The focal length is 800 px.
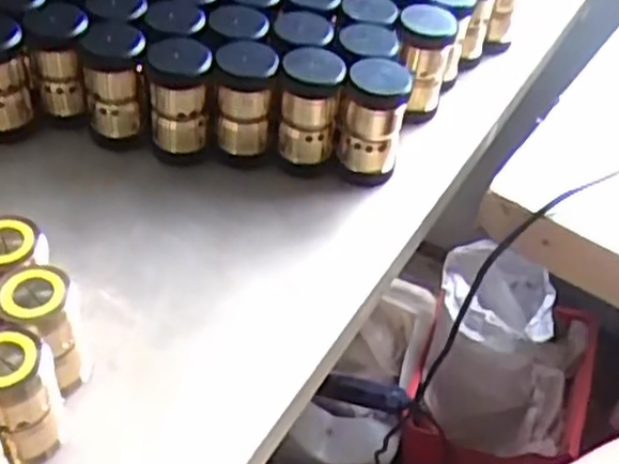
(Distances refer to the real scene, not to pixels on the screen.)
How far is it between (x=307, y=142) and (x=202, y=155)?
3.16 inches

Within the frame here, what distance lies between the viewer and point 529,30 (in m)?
0.679

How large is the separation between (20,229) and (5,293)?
4.6cm

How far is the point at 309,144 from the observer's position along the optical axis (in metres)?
0.565

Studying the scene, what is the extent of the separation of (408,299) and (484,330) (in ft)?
0.662

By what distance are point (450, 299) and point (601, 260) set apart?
55.5 cm

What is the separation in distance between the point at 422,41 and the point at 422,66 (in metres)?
0.018

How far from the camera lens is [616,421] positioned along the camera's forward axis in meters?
1.061

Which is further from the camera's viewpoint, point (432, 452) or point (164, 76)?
point (432, 452)

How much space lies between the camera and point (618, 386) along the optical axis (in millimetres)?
1086

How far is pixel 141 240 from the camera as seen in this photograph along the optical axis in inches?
20.84

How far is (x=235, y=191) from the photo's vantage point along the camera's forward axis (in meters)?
0.569

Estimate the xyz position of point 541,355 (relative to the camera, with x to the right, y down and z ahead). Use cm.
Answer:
(34.0, 18.1, 117.8)

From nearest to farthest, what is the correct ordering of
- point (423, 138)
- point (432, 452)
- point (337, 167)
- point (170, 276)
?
point (170, 276), point (337, 167), point (423, 138), point (432, 452)

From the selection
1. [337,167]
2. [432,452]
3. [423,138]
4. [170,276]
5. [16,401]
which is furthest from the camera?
[432,452]

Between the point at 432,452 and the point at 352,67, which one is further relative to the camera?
the point at 432,452

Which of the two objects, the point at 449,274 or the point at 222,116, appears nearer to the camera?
the point at 222,116

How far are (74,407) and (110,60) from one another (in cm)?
23.1

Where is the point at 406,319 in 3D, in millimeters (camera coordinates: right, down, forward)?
(153, 137, 1261)

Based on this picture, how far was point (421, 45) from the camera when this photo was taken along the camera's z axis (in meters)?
0.571

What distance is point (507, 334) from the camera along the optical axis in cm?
101.9

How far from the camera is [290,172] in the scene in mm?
582

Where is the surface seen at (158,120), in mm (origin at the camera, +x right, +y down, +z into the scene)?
(-105, -78, 558)
